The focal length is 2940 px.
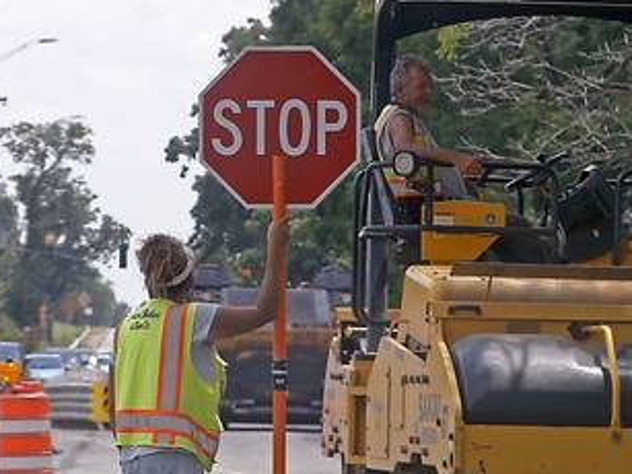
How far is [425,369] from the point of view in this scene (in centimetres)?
1409

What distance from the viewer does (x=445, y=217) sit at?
50.7 feet

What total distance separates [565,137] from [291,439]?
12.7m

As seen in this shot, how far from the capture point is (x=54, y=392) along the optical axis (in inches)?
2068

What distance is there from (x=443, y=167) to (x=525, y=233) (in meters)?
0.59

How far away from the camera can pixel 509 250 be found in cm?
1533

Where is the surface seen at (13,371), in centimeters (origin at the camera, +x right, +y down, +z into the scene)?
(-316, 141, 3086)

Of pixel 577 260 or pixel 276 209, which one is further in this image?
pixel 577 260

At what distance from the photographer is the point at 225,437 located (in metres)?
45.2

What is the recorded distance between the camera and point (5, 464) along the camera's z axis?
27539mm

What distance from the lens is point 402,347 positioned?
14.8 meters

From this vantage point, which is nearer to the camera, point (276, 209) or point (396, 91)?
point (276, 209)

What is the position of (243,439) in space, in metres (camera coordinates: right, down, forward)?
(-1.07, 3.02, 43.92)

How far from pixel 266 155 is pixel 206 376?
2.43m

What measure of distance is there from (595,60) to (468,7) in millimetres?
18411

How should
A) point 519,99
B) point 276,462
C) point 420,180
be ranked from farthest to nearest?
point 519,99, point 420,180, point 276,462

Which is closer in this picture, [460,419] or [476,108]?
[460,419]

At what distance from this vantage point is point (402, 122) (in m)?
15.3

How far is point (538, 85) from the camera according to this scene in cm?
3651

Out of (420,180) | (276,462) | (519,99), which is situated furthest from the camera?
(519,99)

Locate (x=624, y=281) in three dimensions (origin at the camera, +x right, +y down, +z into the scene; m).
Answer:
(1.53, 0.22, 14.53)

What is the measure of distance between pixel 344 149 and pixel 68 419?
125ft

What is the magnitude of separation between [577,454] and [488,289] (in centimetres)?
112
